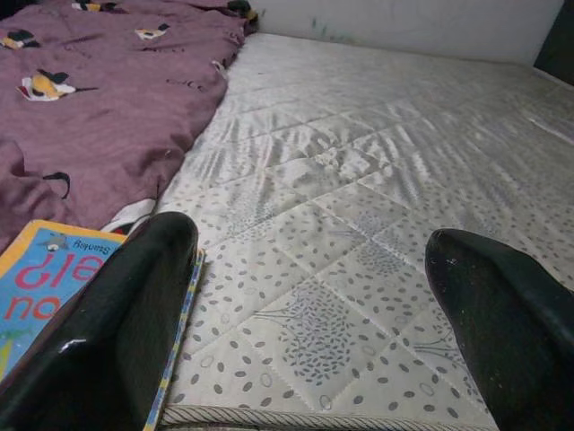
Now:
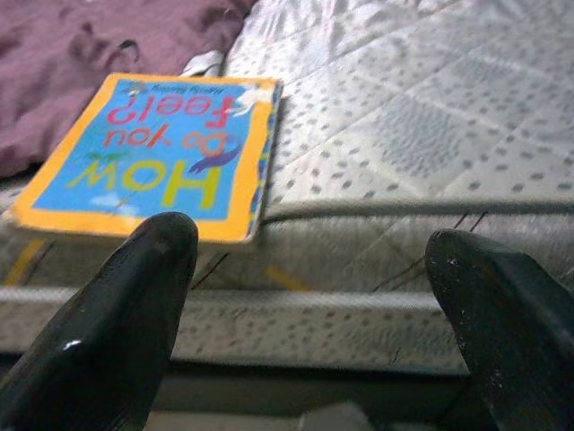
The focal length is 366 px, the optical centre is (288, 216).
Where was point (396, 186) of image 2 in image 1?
[291, 394]
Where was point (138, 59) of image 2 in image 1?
[67, 196]
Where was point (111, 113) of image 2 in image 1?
[22, 273]
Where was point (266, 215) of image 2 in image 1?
[165, 418]
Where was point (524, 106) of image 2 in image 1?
[408, 308]
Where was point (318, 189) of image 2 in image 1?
[220, 390]
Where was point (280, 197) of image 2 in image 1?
[182, 395]
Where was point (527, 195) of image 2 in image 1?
[400, 417]
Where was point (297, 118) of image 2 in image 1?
[214, 293]
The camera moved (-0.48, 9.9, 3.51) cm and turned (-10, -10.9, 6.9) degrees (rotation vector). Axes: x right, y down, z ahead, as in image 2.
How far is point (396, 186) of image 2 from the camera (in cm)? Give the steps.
Same point in image 1: (291, 394)
Lens distortion: small
Without the rotation = (291, 394) rotated by (10, 10.9, -6.9) degrees = (376, 318)
Disparity in y = 318 - 186 = 132 px
Pixels from centre = 318 - 216 = 102 px
Depth = (focal length · move down - pixels from centre · move ahead) / disparity = (366 · 9.9 - 102 · 3.51) / 132 = (3623.4 - 358.02) / 132 = 3265.38 / 132 = 24.7 cm
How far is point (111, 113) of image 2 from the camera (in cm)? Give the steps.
Same point in image 1: (22, 273)
Lens distortion: small
Without the rotation = (22, 273) rotated by (10, 10.9, -6.9) degrees = (124, 230)
Disparity in y = 230 - 113 = 117 px
Pixels from centre = 230 - 216 = 14 px
Depth = (focal length · move down - pixels from centre · move ahead) / disparity = (366 · 9.9 - 14 · 3.51) / 117 = (3623.4 - 49.14) / 117 = 3574.26 / 117 = 30.5 cm
